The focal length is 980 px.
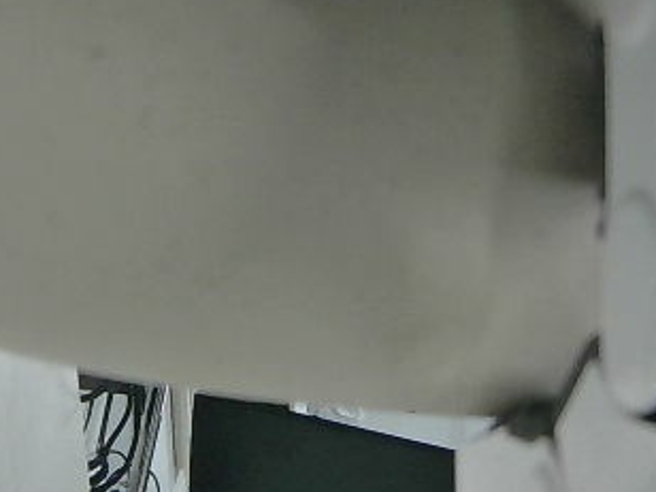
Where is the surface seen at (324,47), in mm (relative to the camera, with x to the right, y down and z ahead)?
(0, -20, 96)

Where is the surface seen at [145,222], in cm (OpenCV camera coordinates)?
(-1.8, -0.2, 9.8)

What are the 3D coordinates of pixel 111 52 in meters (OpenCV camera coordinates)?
(-0.021, -0.019, 0.096)

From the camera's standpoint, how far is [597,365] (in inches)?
3.79

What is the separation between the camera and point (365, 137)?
0.316 feet

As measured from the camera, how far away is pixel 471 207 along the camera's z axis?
97mm

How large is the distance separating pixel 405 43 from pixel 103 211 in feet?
0.113

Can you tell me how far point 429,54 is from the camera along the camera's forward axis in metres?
0.097

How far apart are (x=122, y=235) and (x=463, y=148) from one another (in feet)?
0.114

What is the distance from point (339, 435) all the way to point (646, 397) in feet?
3.039

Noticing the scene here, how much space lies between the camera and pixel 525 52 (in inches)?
3.85

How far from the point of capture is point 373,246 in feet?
0.319

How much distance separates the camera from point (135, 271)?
0.099 metres

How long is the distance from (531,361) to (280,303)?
0.087 feet

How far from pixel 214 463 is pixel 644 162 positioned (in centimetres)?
100.2

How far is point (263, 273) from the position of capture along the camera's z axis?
99mm

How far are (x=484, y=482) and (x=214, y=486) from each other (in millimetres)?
976

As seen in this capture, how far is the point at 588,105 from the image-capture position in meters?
0.099
